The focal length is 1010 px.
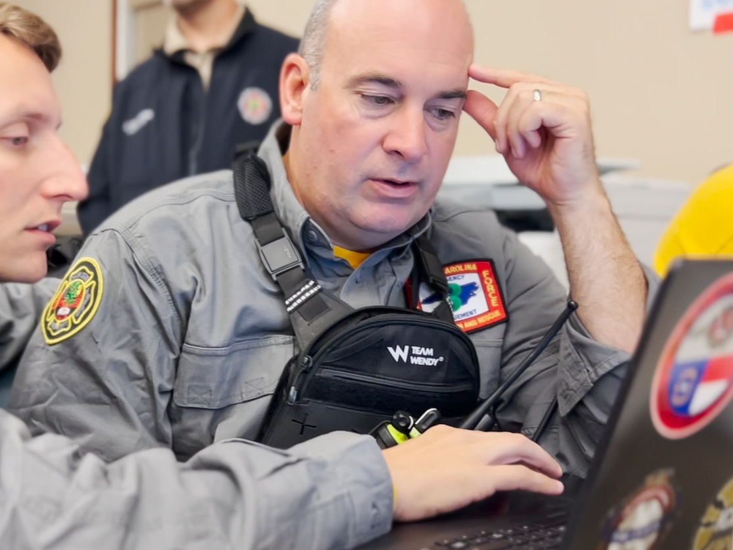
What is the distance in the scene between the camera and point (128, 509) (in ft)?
2.32

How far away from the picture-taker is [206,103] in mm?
2537

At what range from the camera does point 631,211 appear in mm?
2338

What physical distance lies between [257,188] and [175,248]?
0.16 metres

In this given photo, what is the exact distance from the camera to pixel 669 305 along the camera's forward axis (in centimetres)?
56

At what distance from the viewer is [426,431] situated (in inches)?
40.0

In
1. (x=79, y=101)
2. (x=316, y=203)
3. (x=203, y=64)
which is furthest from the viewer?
(x=79, y=101)

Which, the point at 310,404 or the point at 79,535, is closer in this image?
the point at 79,535

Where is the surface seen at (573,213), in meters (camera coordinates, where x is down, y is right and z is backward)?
(-0.08, 0.27, -1.35)

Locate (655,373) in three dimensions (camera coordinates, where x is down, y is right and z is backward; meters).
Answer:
(0.06, 0.16, -0.59)

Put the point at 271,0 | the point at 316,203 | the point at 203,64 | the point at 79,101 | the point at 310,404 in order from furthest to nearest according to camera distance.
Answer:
the point at 79,101 → the point at 271,0 → the point at 203,64 → the point at 316,203 → the point at 310,404

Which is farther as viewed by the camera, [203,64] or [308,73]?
[203,64]

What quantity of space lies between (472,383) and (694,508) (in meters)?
0.56

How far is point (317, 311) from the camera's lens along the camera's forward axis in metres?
1.22

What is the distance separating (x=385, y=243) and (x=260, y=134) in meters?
1.18

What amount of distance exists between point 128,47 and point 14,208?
371 centimetres

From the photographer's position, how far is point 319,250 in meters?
1.32

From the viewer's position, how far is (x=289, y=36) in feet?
8.76

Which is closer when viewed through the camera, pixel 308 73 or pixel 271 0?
pixel 308 73

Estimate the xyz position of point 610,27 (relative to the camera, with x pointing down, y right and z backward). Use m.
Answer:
(-0.63, 0.62, -2.67)

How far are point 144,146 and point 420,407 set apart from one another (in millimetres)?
1559

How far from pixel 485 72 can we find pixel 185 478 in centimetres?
80

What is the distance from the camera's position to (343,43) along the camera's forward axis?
133 centimetres
